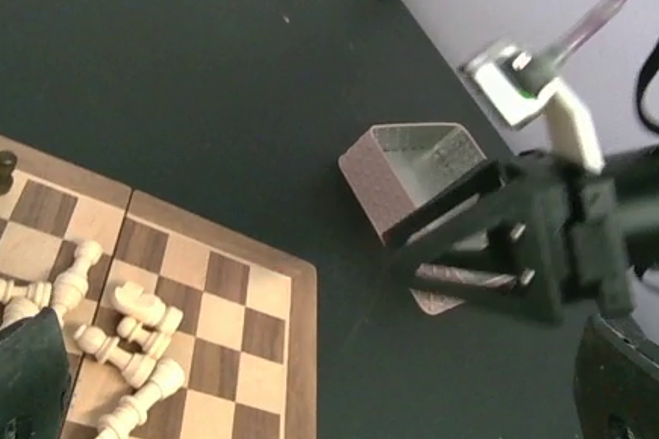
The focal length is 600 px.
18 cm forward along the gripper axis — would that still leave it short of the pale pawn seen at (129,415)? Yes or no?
No
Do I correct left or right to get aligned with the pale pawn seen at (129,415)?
Left for the pale pawn seen at (129,415).
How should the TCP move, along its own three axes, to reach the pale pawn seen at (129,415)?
You'd move 9.4 cm left, 16.9 cm down and 12.9 cm forward.
